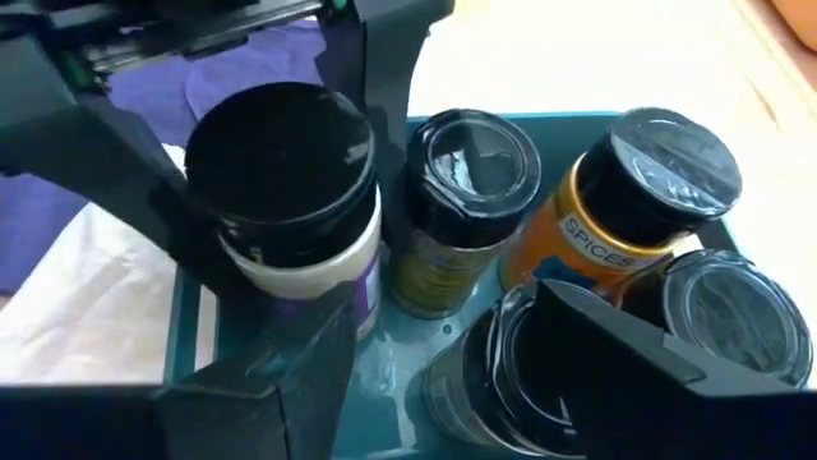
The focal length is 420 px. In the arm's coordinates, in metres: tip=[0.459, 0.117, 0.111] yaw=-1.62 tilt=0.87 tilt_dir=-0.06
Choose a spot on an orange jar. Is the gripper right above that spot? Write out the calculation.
Orange jar: pixel (627, 210)
Where the gripper would land: (429, 371)
Error right in the picture ≈ 0.061 m
Error up in the picture ≈ 0.035 m
Picture right, in the arm's axes = (cos(yaw), sin(yaw)) = (cos(-1.62), sin(-1.62)) = (-0.049, -0.999)
Picture up, in the arm's axes = (-sin(yaw), cos(yaw)) = (0.999, -0.049)
Move = error right × picture right + error up × picture up = 0.061 × (-0.049, -0.999) + 0.035 × (0.999, -0.049) = (0.032, -0.063) m
Goal = tip + move = (0.459, 0.117) + (0.032, -0.063) = (0.491, 0.054) m
Length of the move = √(0.032² + (-0.063)²) = 0.071 m
Lined up (within 0.02 m)? 0.071 ≥ 0.02, so no
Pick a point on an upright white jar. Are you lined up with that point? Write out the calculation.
Upright white jar: pixel (300, 210)
Where the gripper would land: (429, 371)
Error right in the picture ≈ -0.034 m
Error up in the picture ≈ 0.010 m
Picture right, in the arm's axes = (cos(yaw), sin(yaw)) = (cos(-1.62), sin(-1.62)) = (-0.049, -0.999)
Picture up, in the arm's axes = (-sin(yaw), cos(yaw)) = (0.999, -0.049)
Move = error right × picture right + error up × picture up = -0.034 × (-0.049, -0.999) + 0.010 × (0.999, -0.049) = (0.012, 0.033) m
Goal = tip + move = (0.459, 0.117) + (0.012, 0.033) = (0.471, 0.150) m
Length of the move = √(0.012² + 0.033²) = 0.035 m
Lined up (within 0.02 m)? 0.035 ≥ 0.02, so no
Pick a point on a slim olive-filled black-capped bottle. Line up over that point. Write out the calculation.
Slim olive-filled black-capped bottle: pixel (461, 210)
Where the gripper would land: (429, 371)
Error right in the picture ≈ 0.006 m
Error up in the picture ≈ 0.028 m
Picture right, in the arm's axes = (cos(yaw), sin(yaw)) = (cos(-1.62), sin(-1.62)) = (-0.049, -0.999)
Picture up, in the arm's axes = (-sin(yaw), cos(yaw)) = (0.999, -0.049)
Move = error right × picture right + error up × picture up = 0.006 × (-0.049, -0.999) + 0.028 × (0.999, -0.049) = (0.028, -0.007) m
Goal = tip + move = (0.459, 0.117) + (0.028, -0.007) = (0.487, 0.110) m
Length of the move = √(0.028² + (-0.007)²) = 0.029 m
Lined up to begin with (within 0.02 m)? 0.029 ≥ 0.02, so no
